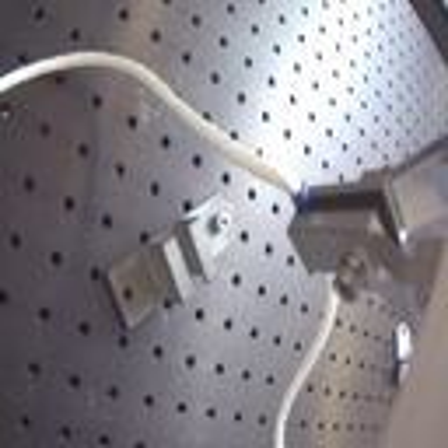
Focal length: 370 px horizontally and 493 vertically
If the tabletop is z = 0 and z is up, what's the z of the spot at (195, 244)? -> Roughly 0.029 meters
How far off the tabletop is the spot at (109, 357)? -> Roughly 0.000 meters
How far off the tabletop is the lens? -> Roughly 0.209 meters
